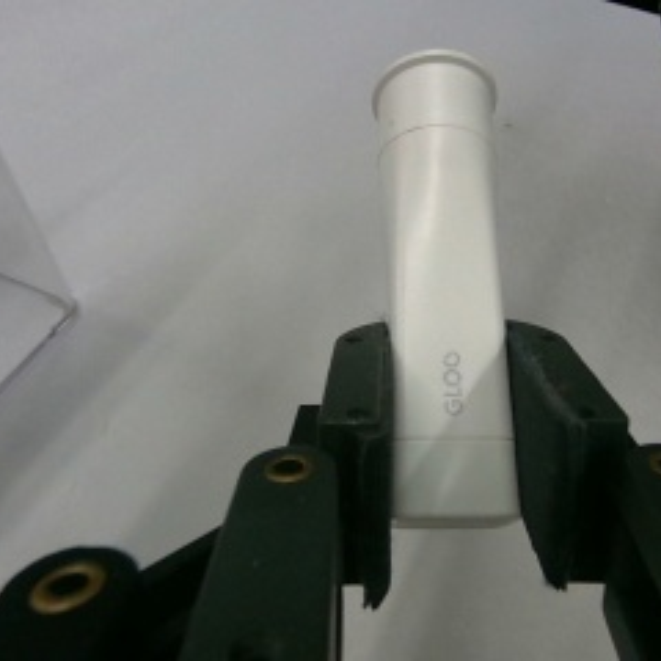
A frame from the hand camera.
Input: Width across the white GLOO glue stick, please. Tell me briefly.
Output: Approximately 16 mm.
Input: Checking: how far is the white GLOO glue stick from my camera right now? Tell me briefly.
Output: 78 mm or so.
